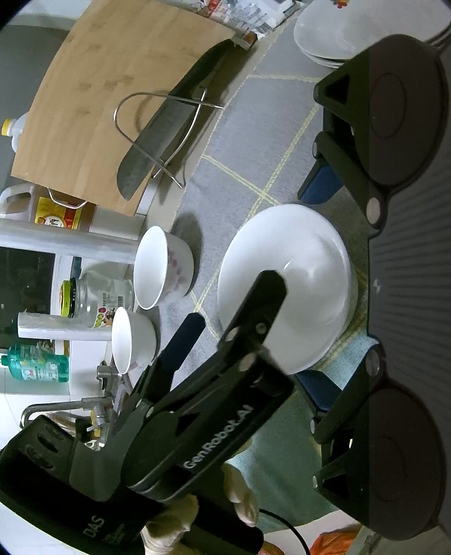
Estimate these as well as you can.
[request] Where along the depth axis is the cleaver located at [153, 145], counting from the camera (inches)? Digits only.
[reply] 13
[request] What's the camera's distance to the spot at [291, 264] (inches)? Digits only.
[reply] 7
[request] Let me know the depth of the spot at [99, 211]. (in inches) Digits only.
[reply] 17
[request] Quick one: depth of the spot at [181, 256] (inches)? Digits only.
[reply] 12
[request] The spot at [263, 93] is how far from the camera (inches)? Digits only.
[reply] 10
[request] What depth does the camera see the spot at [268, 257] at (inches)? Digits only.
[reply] 7
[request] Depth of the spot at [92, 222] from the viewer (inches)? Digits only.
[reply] 17
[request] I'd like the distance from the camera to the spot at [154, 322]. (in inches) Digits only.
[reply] 16
